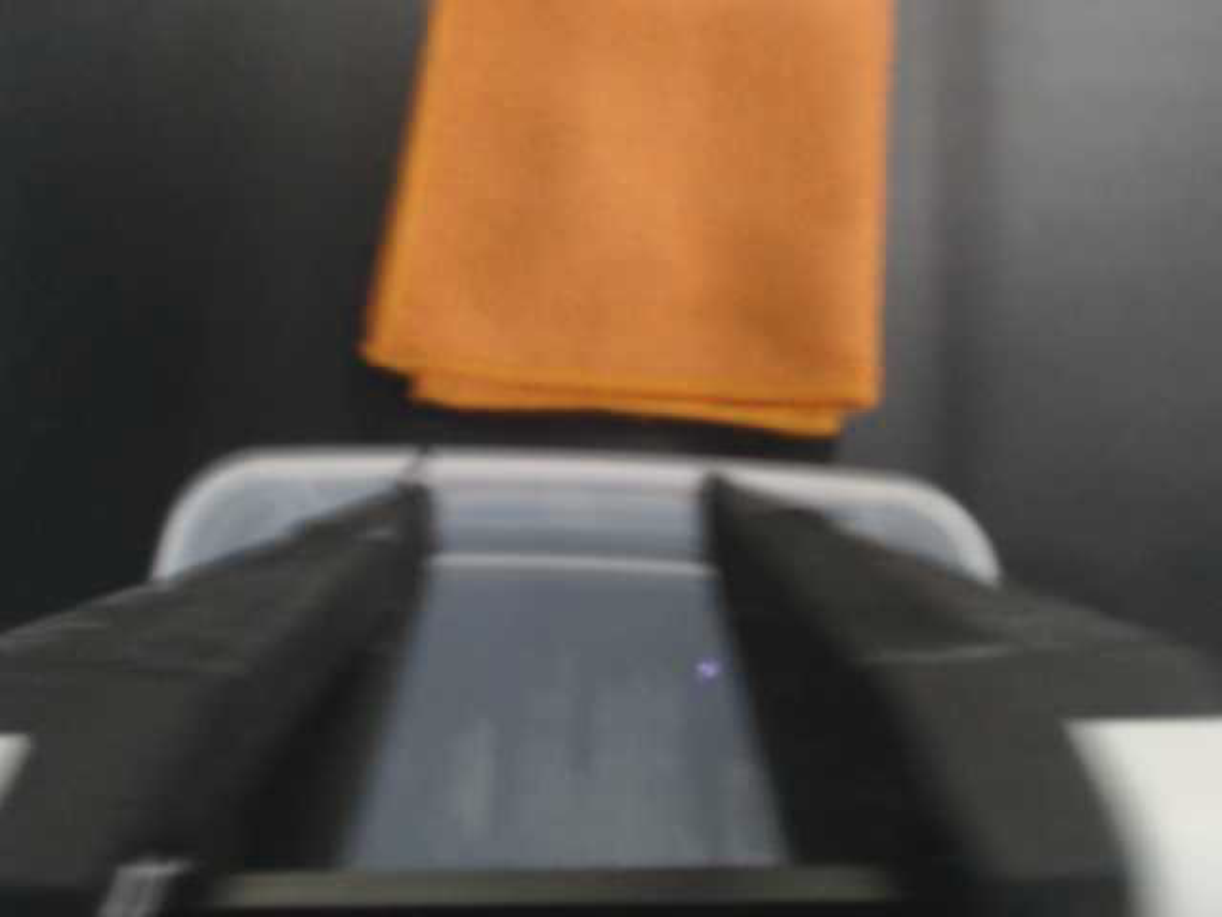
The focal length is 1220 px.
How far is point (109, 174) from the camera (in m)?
0.392
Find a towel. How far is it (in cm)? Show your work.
Position in the image: (642, 213)
Edge pixels: (394, 204), (883, 219)
Apparent size = sqrt((883 - 394)^2 + (219 - 204)^2) = 489 px
True size: about 15.1 cm
Distance = focal length * true size / apparent size = 1220 * 15.1 / 489 = 37.7 cm
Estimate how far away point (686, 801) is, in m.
0.351
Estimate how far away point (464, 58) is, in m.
0.386
